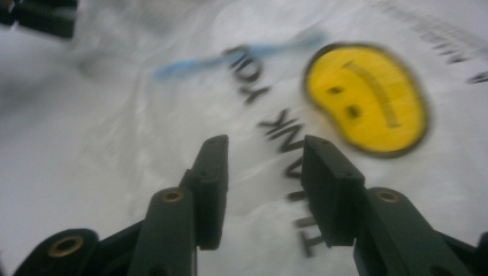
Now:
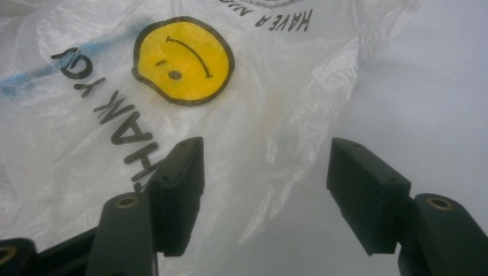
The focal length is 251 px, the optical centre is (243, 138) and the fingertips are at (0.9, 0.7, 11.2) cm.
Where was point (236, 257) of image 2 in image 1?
out of view
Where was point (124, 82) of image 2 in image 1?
[294, 101]
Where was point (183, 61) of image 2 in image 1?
[364, 98]
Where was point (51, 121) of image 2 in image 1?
[212, 123]
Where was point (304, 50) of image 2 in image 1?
out of view
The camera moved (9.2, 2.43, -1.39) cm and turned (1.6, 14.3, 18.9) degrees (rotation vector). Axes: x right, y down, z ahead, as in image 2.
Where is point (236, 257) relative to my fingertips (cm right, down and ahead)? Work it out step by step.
In image 1: out of view, so can't triangulate
Estimated depth: about 14.9 cm
Right of the camera = (x - centre x) * depth / focal length = (236 - 243) * 14.9 / 251 = -0.4 cm
Down from the camera = (y - centre y) * depth / focal length = (257 - 138) * 14.9 / 251 = 7.1 cm
Offset = (right, down, depth) - fingertips = (-0.4, 7.1, 14.9) - (0.9, 0.7, 11.2) = (-1.3, 6.4, 3.7) cm
Would the fingertips close on that exact spot? no
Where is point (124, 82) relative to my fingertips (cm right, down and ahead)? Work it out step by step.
In image 1: (294, 101)
Lens distortion: small
Without the rotation = (294, 101) rotated by (-1.6, -14.3, -18.9) degrees = (218, 104)
Disparity in x = 218 - 124 = 94 px
Pixels from centre = 218 - 243 = -25 px
Depth = (focal length * move right - pixels from centre * move ahead) / disparity = (251 * 9.2 - (-25) * (-1.39)) / 94 = (2309.2 - 34.75) / 94 = 2274.45 / 94 = 24.2 cm
Right of the camera = (x - centre x) * depth / focal length = (124 - 243) * 24.2 / 251 = -11.5 cm
Down from the camera = (y - centre y) * depth / focal length = (82 - 138) * 24.2 / 251 = -5.4 cm
Offset = (right, down, depth) - fingertips = (-11.5, -5.4, 24.2) - (0.9, 0.7, 11.2) = (-12.4, -6.1, 13.0) cm
Would the fingertips close on that exact spot? no
